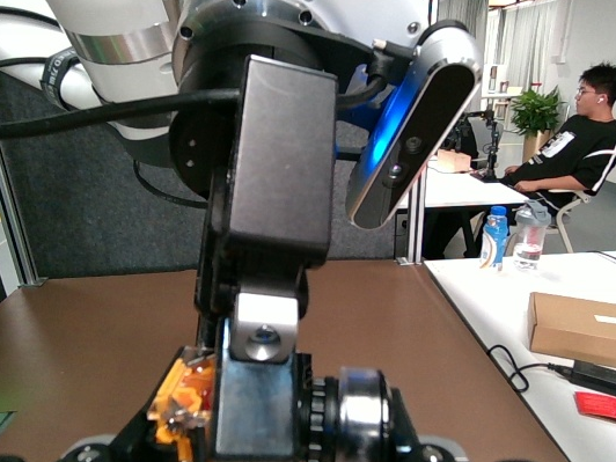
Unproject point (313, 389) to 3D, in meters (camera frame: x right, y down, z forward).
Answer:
(0.002, 0.048, 0.135)

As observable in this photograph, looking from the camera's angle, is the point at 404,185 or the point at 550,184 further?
the point at 550,184

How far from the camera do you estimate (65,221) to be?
135.6 cm

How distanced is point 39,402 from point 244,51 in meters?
0.89

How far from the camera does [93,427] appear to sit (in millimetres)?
769

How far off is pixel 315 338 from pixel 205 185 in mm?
854

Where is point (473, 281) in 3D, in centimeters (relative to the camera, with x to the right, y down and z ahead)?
(46.9, 14.6, 126.5)

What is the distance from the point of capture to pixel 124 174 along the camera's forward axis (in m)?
1.34

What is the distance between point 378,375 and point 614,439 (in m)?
0.81

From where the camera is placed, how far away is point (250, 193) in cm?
13.9

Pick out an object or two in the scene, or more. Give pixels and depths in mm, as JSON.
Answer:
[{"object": "switch", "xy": [184, 400], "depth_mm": 130}]

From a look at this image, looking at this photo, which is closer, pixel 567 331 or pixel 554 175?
pixel 567 331

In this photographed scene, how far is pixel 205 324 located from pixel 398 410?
0.241 ft

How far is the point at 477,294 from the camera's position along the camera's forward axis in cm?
119.7

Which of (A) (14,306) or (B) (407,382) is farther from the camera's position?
(A) (14,306)

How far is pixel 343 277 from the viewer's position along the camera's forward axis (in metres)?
1.32

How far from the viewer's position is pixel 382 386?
0.456 feet

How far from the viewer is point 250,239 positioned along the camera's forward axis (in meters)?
0.14
